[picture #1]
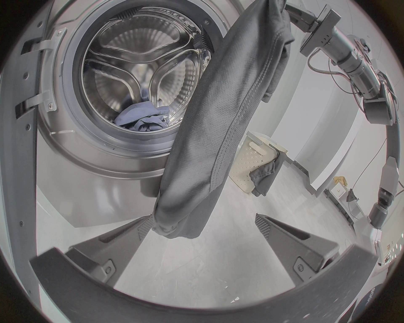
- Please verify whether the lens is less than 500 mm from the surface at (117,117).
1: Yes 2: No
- 1
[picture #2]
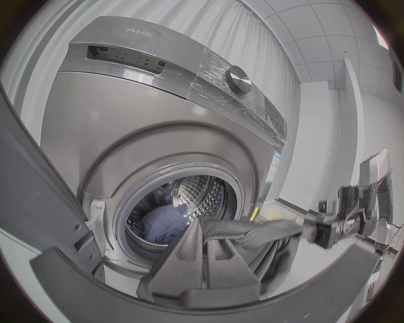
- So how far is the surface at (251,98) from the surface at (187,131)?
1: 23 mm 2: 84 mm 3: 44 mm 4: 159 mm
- 4
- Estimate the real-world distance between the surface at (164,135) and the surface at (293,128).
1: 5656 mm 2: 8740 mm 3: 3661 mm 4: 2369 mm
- 4
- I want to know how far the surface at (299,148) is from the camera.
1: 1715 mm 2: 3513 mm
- 1
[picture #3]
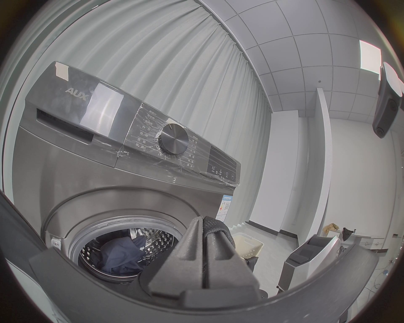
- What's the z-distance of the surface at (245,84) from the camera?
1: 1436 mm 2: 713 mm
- 1
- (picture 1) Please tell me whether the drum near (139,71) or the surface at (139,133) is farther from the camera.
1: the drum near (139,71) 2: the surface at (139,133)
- 1
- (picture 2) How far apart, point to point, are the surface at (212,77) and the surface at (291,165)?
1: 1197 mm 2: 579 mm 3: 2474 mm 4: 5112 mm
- 3
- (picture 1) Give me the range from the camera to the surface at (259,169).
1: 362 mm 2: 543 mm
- 2
